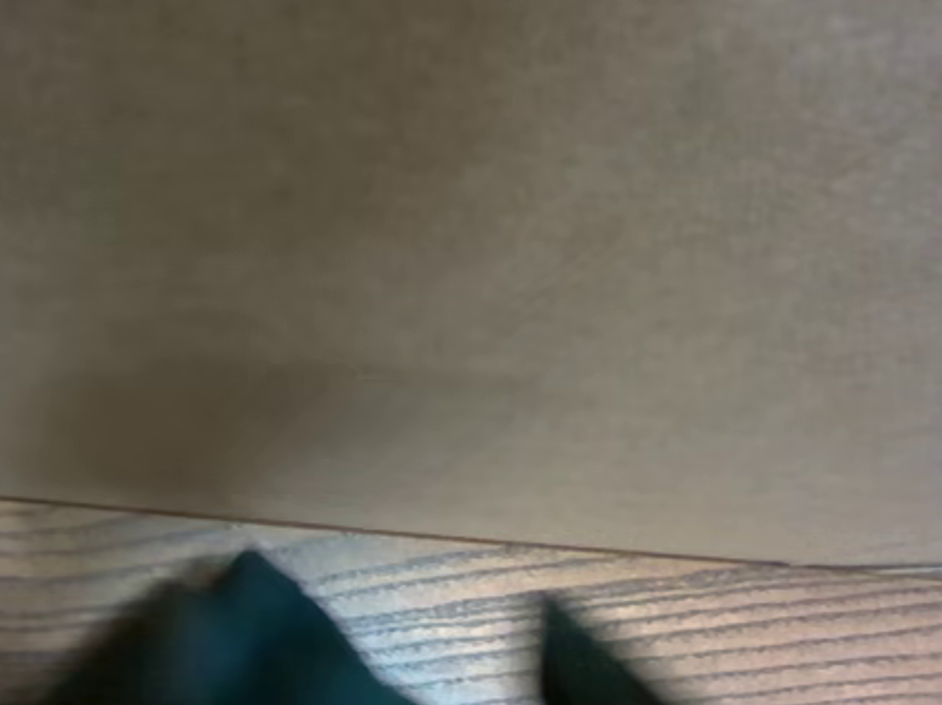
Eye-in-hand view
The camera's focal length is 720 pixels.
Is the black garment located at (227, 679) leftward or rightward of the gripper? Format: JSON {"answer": "left"}
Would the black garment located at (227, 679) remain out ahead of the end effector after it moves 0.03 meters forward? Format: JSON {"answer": true}
